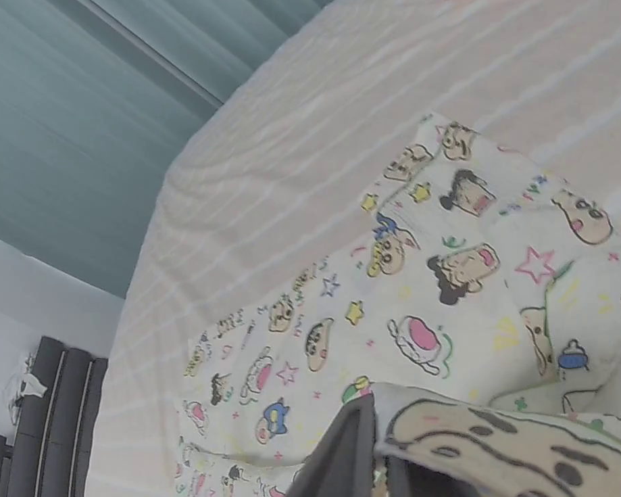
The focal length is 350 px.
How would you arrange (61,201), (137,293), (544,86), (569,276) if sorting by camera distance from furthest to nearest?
(61,201)
(137,293)
(544,86)
(569,276)

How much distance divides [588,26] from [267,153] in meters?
0.58

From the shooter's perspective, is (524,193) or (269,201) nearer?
(524,193)

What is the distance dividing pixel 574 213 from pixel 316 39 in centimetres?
86.9

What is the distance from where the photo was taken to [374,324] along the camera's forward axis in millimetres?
309

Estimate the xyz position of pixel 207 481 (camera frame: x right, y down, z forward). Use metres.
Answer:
(-0.123, 0.263, 0.361)

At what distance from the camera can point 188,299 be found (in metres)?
0.65

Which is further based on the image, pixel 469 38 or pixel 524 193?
pixel 469 38

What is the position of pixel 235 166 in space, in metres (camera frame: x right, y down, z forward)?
(-0.178, -0.188, 0.804)

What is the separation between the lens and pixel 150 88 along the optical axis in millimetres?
1379

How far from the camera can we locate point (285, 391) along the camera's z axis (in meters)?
0.36

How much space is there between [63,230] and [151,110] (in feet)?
3.33

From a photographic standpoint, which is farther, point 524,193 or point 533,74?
point 533,74

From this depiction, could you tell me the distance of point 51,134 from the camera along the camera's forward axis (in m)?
1.46

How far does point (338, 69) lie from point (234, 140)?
382mm

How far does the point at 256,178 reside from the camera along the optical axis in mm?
667

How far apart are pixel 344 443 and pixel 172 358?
0.60 m

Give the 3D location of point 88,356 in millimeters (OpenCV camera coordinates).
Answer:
(-1394, 681, 2015)

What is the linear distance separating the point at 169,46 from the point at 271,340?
1.36 m

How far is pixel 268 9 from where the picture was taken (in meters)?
1.19

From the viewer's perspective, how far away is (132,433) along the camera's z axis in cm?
61.6

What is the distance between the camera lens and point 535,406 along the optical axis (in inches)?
6.78

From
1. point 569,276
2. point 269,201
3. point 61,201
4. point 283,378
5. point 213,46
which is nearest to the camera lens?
point 569,276
